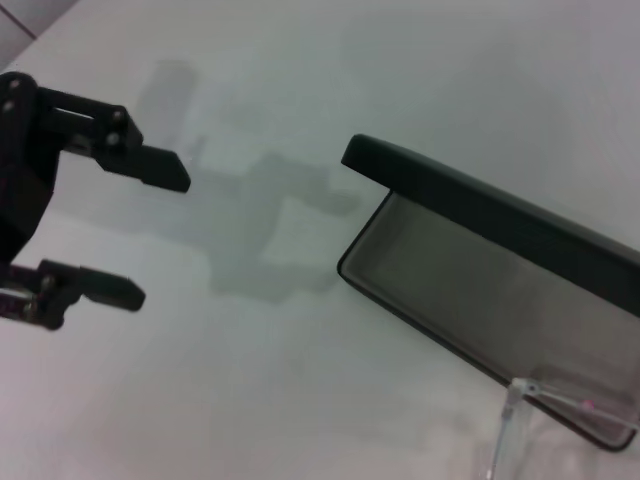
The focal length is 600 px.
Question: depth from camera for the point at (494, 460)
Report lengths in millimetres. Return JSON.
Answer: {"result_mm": 272}

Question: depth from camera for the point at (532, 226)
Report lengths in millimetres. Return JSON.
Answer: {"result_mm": 234}

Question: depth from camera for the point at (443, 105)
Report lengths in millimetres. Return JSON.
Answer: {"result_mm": 364}

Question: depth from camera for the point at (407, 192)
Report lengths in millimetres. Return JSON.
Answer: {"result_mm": 264}

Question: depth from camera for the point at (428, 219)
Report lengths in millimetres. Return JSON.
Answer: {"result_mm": 327}

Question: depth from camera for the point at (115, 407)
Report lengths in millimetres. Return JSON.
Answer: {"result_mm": 358}

